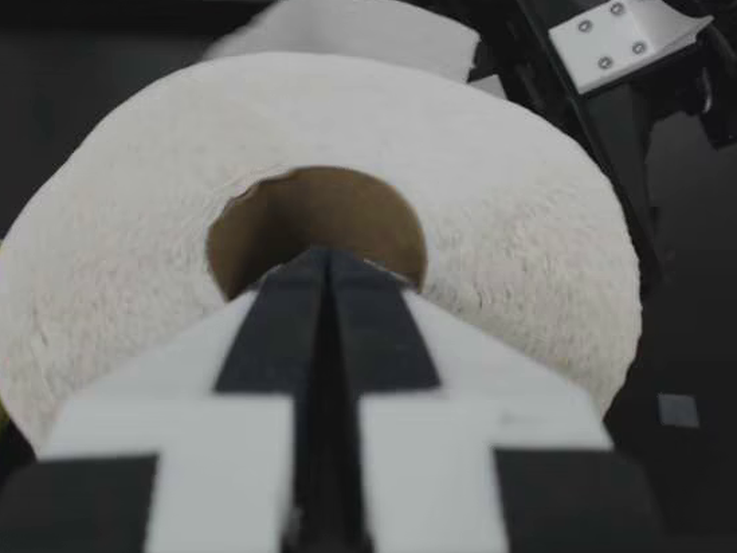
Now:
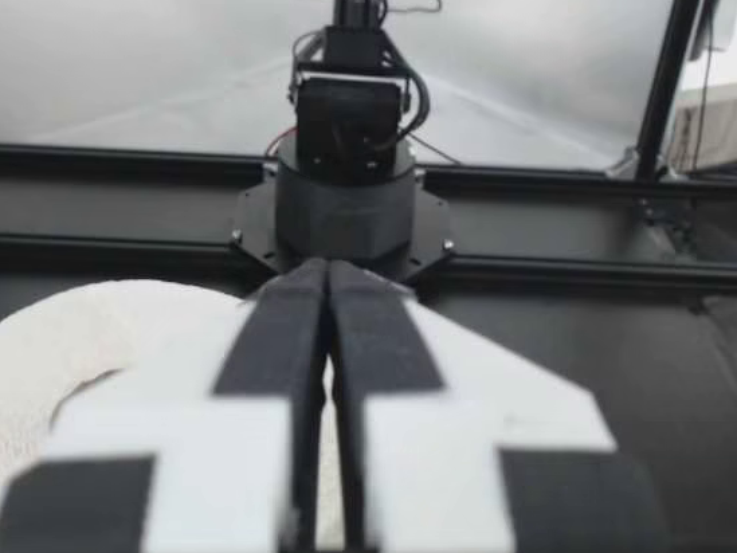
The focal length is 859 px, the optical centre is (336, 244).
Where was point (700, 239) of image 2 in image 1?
out of view
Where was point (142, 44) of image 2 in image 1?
out of view
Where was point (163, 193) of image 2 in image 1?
out of view
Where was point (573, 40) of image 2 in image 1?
out of view
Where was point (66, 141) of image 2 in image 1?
out of view
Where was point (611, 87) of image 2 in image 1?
out of view
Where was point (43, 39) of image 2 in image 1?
out of view
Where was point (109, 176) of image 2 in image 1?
out of view
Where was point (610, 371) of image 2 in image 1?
out of view
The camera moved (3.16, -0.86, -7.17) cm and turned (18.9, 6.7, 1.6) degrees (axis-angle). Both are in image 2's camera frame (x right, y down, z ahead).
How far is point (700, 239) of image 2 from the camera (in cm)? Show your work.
In image 1: out of view, so can't triangulate
Depth by eye ≈ 74.3 cm
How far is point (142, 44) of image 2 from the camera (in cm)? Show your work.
In image 1: out of view, so can't triangulate
Depth by eye ≈ 79.9 cm
